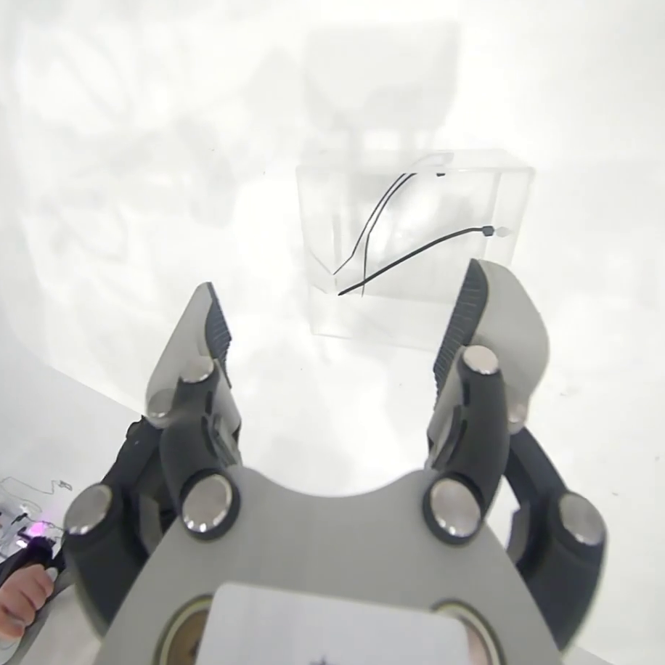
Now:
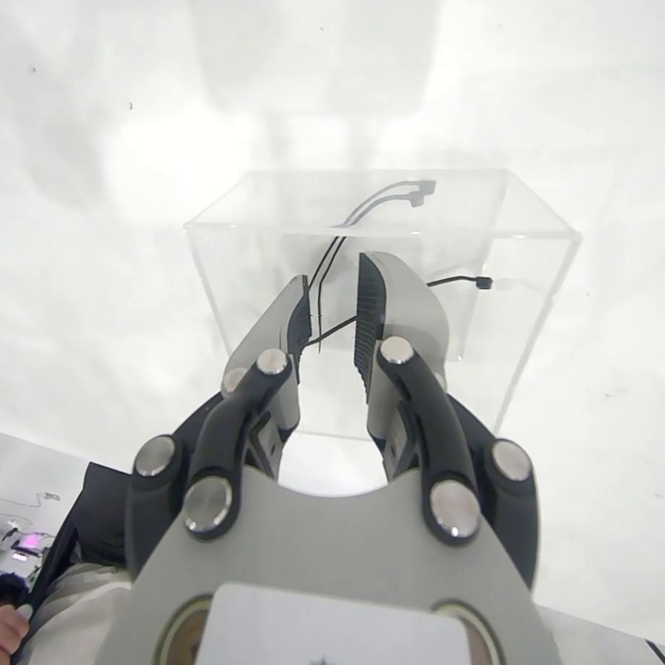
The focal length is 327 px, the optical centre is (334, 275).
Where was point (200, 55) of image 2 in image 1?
[308, 149]
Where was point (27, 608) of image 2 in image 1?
[54, 571]
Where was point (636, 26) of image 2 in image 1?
[554, 158]
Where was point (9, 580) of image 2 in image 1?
[39, 543]
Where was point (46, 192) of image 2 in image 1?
[193, 214]
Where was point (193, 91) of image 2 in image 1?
[299, 166]
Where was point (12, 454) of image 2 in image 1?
[39, 437]
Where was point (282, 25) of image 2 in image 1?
[357, 139]
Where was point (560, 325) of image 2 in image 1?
hidden
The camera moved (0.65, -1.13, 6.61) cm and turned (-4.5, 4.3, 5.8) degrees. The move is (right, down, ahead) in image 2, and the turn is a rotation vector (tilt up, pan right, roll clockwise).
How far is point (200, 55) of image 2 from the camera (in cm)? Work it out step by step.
Match in image 1: (308, 149)
Lens distortion: small
Without the rotation = (308, 149) rotated by (4.5, -4.3, -5.8) degrees = (267, 122)
Parallax in x = 267 - 200 = 67 px
Pixels from centre = 267 - 334 = -67 px
Depth = (focal length * move right - pixels from centre * move ahead) / parallax = (327 * 0.65 - (-67) * 6.61) / 67 = (212.55 - (-442.87)) / 67 = 655.42 / 67 = 9.8 cm
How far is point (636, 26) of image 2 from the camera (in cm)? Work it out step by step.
Match in image 1: (554, 158)
Lens distortion: small
Without the rotation = (554, 158) rotated by (4.5, -4.3, -5.8) degrees = (513, 114)
Parallax in x = 513 - 636 = -123 px
Pixels from centre = 513 - 334 = 179 px
Depth = (focal length * move right - pixels from centre * move ahead) / parallax = (327 * 0.65 - 179 * 6.61) / (-123) = (212.55 - 1183.19) / (-123) = -970.64 / (-123) = 7.9 cm
